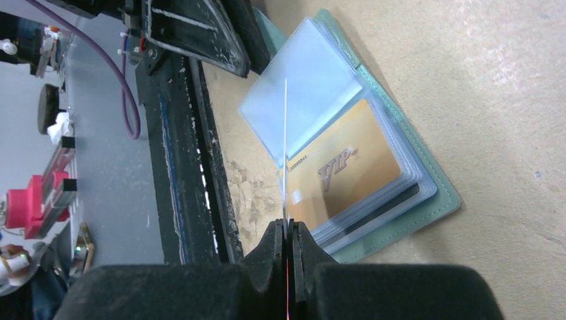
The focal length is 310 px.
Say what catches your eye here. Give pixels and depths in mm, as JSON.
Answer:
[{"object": "dark card", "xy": [383, 208], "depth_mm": 167}, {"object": "gold plastic card", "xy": [341, 173], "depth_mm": 185}]

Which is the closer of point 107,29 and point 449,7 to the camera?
point 449,7

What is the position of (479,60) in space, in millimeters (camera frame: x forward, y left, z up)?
(152, -100, 51)

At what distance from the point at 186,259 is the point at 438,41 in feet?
1.03

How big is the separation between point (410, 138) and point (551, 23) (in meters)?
0.08

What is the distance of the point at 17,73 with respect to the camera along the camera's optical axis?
2578 mm

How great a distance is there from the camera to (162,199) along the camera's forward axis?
38.7cm

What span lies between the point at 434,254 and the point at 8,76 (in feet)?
11.15

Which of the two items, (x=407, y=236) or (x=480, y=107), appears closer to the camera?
(x=480, y=107)

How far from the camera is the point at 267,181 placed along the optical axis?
0.26 meters

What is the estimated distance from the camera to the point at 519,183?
5.40 inches

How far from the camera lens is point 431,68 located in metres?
0.17

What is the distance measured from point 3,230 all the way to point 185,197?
87.3cm

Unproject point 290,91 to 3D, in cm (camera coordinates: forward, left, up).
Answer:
(21.6, -0.5, 4.8)

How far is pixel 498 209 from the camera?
143 millimetres

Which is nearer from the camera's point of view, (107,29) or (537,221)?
(537,221)

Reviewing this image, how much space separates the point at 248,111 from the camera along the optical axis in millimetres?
245

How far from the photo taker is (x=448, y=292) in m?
0.03
